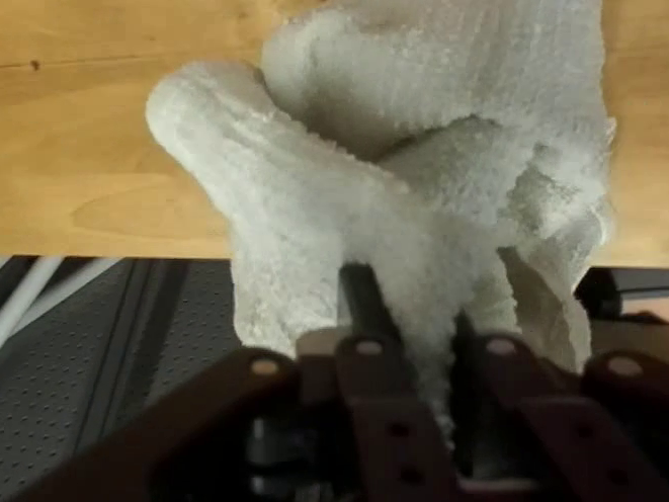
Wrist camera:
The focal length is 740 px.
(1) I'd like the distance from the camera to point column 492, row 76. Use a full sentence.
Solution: By my estimate, point column 492, row 76 is 177 millimetres from the camera.
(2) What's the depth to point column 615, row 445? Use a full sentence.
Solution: By my estimate, point column 615, row 445 is 100 millimetres from the camera.
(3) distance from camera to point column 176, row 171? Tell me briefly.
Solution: The depth of point column 176, row 171 is 445 millimetres.
